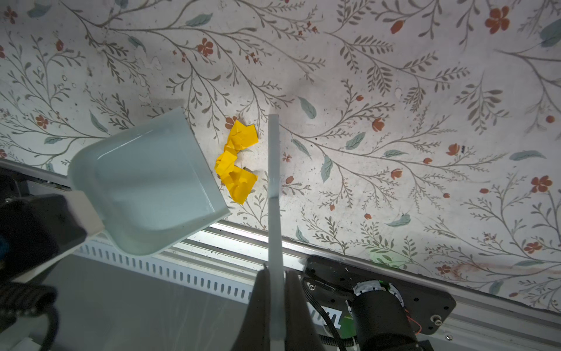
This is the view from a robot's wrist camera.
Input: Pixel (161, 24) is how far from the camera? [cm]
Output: ~19.4 cm
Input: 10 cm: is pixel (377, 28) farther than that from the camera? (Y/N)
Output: Y
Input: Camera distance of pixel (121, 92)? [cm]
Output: ~22.1 cm
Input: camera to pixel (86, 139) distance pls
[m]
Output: ~0.246 m
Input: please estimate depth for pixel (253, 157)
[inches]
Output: ~9.0 in
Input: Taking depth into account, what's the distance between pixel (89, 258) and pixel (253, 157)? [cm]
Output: ~32.6 cm
